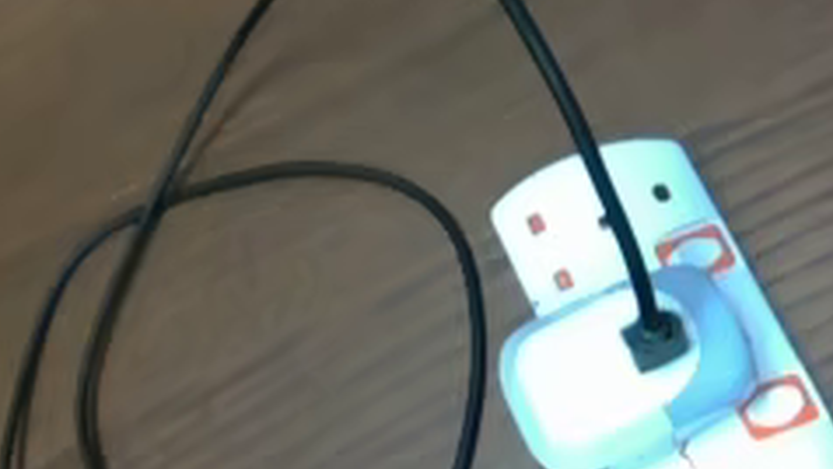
Query: Relative to the plug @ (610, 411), is steering to the right a move toward or away from it?
Result: toward
Query: Because of the plug, which side of the frame is the risky lane, right or left?
Result: right
